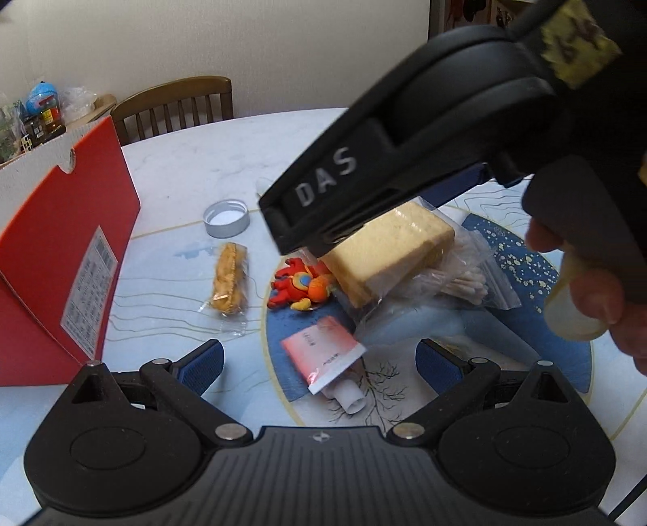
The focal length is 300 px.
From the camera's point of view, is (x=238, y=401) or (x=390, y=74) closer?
(x=390, y=74)

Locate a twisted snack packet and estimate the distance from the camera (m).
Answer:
(231,279), 0.185 m

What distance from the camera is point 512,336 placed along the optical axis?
0.168m

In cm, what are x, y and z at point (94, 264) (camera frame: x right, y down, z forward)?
(-16.2, -0.4, 17.2)

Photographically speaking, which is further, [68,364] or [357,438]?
[68,364]

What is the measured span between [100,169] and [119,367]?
0.521ft

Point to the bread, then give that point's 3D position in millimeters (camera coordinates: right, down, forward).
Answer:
[388,250], at (37, -11, 164)

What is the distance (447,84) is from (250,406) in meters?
0.156

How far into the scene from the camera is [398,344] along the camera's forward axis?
16.9cm

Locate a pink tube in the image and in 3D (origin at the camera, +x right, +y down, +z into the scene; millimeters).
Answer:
[323,355], at (1, 40, 139)

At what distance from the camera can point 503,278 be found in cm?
18.7

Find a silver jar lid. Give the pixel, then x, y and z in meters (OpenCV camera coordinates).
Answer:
(227, 219), at (-0.081, -0.044, 0.252)

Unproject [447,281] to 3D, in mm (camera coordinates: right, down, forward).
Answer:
(78, 7, 177)

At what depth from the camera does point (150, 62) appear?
0.764 meters

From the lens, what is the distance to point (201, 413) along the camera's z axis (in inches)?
2.71

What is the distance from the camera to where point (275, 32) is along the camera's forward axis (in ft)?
2.754

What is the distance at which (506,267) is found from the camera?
0.700 ft

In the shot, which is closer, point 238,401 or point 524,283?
point 238,401

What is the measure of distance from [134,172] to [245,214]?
24.2 cm

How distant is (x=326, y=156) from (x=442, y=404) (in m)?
0.068

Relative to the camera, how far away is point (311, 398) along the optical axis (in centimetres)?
14.7
